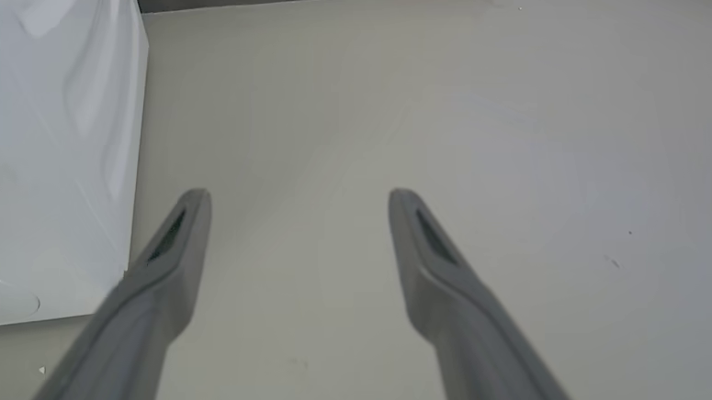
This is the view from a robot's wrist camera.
Figure out whether the point at [442, 30] or the point at [681, 214] is nearer the camera. Return JSON. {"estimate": "point at [681, 214]"}
Does the point at [361, 103] lie beyond 100 cm of the camera? Return JSON. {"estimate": false}
From where this photo was taken, how far away is the point at [143, 42]? I need it in centimeters. Return JSON. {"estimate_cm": 70.7}
Depth-wise, the point at [680, 150] or the point at [625, 237]: which comes first? Return JSON. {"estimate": "point at [625, 237]"}
How much distance separates the camera from the point at [661, 385]? I need it in centimeters. Return JSON. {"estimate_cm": 47.5}
